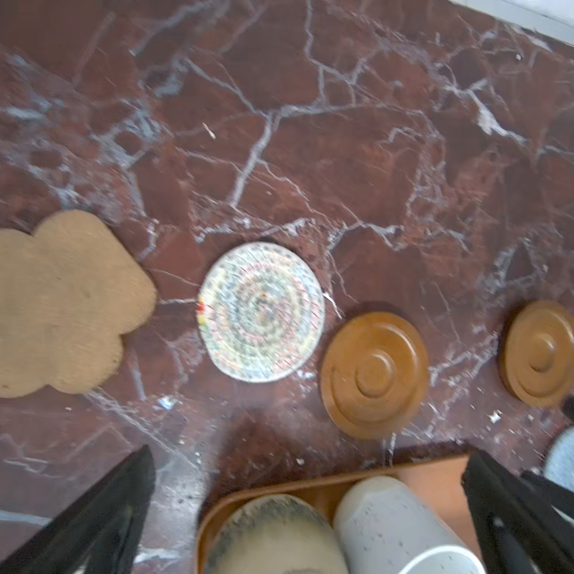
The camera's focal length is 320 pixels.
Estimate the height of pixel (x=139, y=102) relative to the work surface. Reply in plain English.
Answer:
Its height is 0.000m.
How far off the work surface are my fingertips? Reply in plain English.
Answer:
The tips are 0.183m up.
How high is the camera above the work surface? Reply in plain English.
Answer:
The camera is at 0.272m.
